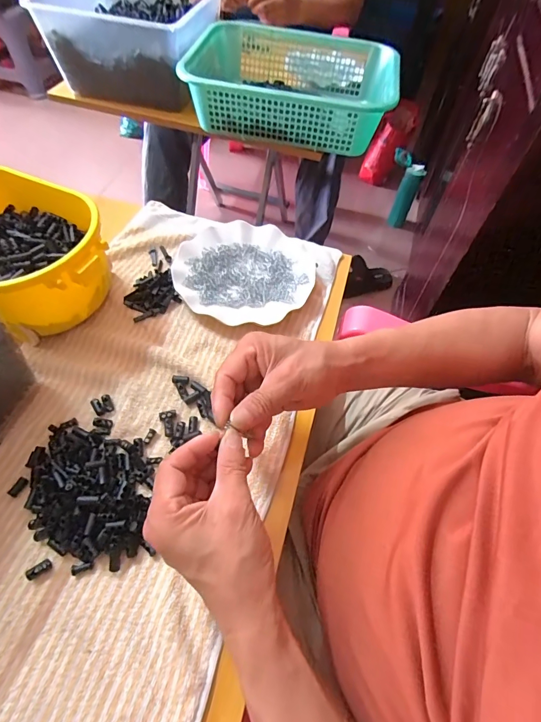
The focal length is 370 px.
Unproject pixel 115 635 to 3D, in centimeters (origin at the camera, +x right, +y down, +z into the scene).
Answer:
(-12.4, 22.1, 28.5)

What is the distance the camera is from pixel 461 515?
239mm

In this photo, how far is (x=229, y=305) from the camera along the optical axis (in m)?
0.477

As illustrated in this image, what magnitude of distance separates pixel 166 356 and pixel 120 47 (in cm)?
66.0

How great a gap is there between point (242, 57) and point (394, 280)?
76.1cm

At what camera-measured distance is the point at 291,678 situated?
0.221m

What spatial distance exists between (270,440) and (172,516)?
0.160 m

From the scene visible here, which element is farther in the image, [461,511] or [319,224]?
[319,224]

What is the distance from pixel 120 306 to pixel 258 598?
37.8 cm

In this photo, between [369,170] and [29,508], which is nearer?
[29,508]

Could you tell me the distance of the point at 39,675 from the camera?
0.270 meters

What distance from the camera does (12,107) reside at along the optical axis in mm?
1986

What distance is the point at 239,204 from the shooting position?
1.463 meters

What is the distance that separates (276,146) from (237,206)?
77.0cm

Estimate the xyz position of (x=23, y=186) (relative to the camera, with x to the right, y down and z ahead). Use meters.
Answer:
(-0.321, -0.225, 0.487)

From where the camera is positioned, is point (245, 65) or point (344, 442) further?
point (245, 65)

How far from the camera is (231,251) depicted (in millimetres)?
530

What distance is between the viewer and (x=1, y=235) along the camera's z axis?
1.471 ft

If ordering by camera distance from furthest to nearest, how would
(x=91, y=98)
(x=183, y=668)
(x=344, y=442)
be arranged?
1. (x=91, y=98)
2. (x=344, y=442)
3. (x=183, y=668)

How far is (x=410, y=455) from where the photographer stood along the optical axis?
0.967 feet

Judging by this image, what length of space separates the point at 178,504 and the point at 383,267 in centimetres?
121.8

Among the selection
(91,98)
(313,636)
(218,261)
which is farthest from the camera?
(91,98)

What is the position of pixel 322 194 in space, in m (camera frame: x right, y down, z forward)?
(0.143, -0.454, 1.037)
